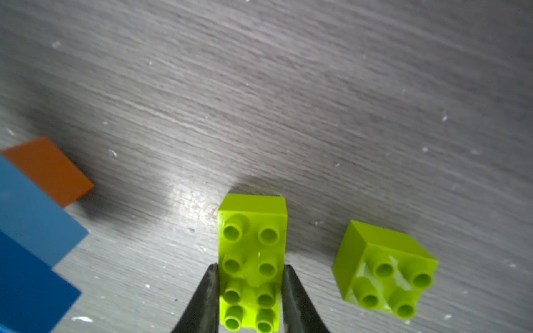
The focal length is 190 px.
<question>If the lime-green square brick @ (384, 271) and the lime-green oblong brick @ (252, 230) swapped places, would the lime-green square brick @ (384, 271) end up farther right in the picture? Format: JSON</question>
<answer>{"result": "no"}</answer>
<question>If the arm on the image's right takes whichever of the two is further right, which does it take, the lime-green oblong brick @ (252, 230) or the lime-green square brick @ (384, 271)? Format: JSON</question>
<answer>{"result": "the lime-green square brick"}</answer>
